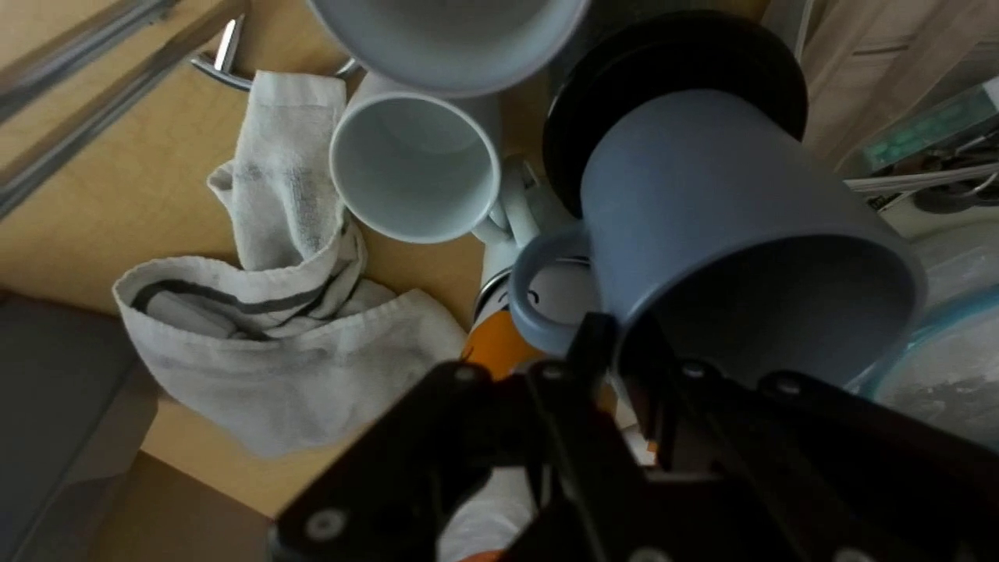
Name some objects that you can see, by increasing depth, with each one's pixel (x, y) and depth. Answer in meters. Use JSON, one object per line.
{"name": "white mug", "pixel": [456, 48], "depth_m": 0.198}
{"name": "black round lid", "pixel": [644, 62], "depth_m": 0.211}
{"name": "orange and white can", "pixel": [565, 290], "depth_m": 0.275}
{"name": "white mug", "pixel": [411, 165], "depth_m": 0.314}
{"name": "clear plastic container", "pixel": [946, 377], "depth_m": 0.343}
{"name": "white cloth", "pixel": [290, 350], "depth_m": 0.404}

